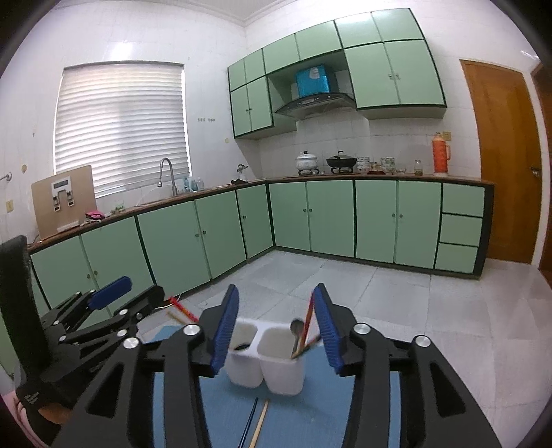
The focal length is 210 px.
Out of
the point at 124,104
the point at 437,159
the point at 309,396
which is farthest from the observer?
the point at 124,104

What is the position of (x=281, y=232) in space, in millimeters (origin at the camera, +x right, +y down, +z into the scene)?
(52, -19, 2309)

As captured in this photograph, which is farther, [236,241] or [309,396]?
[236,241]

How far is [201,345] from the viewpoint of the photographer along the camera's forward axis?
0.250 ft

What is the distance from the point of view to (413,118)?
4.965ft

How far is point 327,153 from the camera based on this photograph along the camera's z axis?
2.24 meters

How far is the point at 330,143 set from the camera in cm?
217.3

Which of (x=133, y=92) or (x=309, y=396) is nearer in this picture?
(x=309, y=396)

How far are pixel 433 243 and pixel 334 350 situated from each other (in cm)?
173.7

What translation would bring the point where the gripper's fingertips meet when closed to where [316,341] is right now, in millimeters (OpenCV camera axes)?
(44, 83, 84)

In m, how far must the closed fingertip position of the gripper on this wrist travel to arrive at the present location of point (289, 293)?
1.46

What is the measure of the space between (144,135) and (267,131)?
54.96 inches

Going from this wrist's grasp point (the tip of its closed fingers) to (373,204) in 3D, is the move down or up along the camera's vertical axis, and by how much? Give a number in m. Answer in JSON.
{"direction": "up", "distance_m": 0.280}

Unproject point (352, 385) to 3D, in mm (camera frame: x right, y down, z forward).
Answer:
(140, 278, 298)

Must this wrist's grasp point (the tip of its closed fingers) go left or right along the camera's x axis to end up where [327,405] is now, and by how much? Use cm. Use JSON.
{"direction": "right", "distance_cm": 8.7}

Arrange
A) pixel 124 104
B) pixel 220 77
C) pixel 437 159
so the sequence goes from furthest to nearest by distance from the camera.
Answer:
pixel 220 77 > pixel 124 104 > pixel 437 159

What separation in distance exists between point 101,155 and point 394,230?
8.495 ft

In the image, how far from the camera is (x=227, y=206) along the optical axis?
183.1cm

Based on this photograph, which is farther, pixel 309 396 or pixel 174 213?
pixel 174 213

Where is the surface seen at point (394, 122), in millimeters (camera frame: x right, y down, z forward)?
(1180, -1115, 1656)

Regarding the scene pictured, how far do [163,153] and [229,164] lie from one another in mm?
860

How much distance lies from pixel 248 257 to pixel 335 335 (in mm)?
2056

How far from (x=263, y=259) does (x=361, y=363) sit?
2134mm

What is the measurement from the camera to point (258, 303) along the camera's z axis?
1.45 metres

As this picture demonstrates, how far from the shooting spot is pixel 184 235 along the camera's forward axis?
1.52 meters

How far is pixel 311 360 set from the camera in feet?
1.24

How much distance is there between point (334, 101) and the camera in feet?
5.34
